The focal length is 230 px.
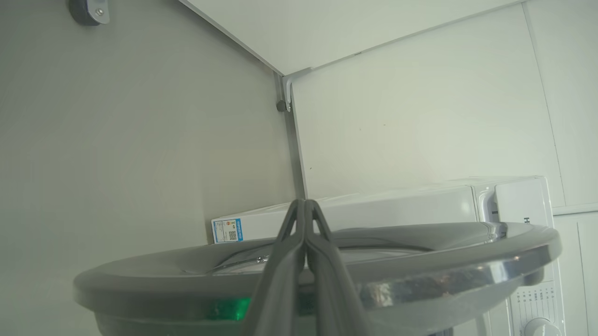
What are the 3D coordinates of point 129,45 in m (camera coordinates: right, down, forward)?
(-0.443, -0.308, 0.579)

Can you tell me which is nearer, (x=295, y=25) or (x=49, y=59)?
(x=49, y=59)

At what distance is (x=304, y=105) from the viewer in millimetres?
1112

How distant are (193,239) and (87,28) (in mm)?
560

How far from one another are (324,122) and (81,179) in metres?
0.854

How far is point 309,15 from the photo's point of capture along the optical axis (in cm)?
76.8

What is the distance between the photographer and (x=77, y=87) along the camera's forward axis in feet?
1.494

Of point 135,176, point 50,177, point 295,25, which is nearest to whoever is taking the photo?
point 50,177

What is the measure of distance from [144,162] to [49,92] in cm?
21.3

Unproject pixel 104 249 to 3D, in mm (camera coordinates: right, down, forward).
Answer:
(-377, 165, 430)

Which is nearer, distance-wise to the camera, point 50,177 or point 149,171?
point 50,177

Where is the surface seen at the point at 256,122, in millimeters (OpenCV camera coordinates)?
(-189, -178, 997)

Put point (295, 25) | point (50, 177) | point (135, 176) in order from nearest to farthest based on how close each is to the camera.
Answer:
point (50, 177)
point (135, 176)
point (295, 25)

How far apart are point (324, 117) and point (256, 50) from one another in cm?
40.3

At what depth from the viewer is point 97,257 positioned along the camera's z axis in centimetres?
41.8

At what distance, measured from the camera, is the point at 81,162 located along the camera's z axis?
1.417 ft

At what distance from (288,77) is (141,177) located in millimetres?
827

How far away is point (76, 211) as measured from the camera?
16.01 inches

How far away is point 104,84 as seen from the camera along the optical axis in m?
0.504

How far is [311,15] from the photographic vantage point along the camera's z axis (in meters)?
0.764

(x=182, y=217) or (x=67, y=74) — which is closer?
(x=67, y=74)

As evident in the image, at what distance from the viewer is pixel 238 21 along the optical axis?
76.8cm

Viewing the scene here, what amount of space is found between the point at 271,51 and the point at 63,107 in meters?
0.715
